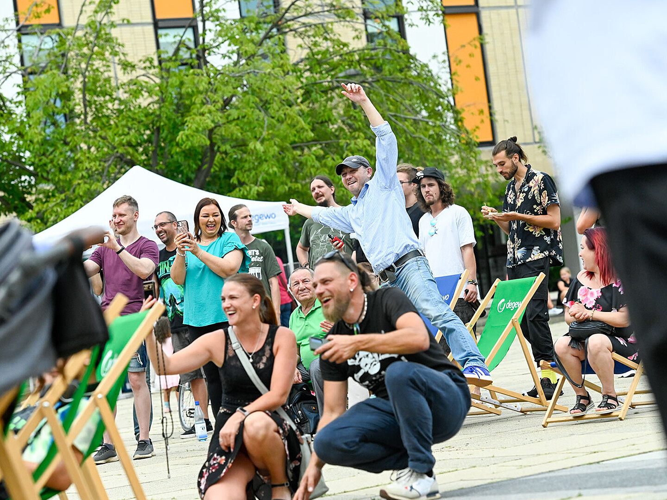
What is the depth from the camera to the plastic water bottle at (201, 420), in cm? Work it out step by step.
Edge pixels: (196, 400), (202, 440)
Real size across the line of sight ~ 36.0 cm
Size in the image = sqrt((202 - 196)**2 + (440 - 400)**2) = 40 px
Focal length ~ 1650 px
Distance from the camera = focal length * real size / size in the image = 1650 * 36.0 / 40 = 1485.0 cm
